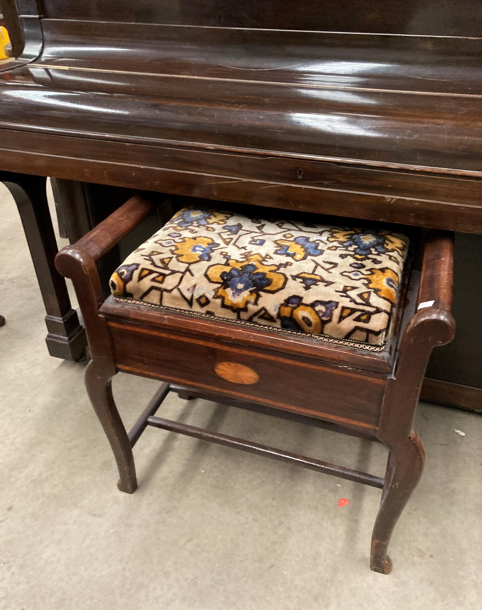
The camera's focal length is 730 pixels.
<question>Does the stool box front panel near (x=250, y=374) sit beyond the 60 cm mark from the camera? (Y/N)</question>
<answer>Y</answer>
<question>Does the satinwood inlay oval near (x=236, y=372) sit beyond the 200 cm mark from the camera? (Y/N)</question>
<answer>N</answer>
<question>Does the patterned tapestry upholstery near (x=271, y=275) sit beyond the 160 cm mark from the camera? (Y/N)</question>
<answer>N</answer>
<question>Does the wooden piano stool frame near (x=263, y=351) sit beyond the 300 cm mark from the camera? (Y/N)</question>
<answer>N</answer>
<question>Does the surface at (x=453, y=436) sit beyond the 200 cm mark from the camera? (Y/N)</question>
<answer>N</answer>
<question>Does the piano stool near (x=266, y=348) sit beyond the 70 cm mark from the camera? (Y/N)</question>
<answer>Y</answer>
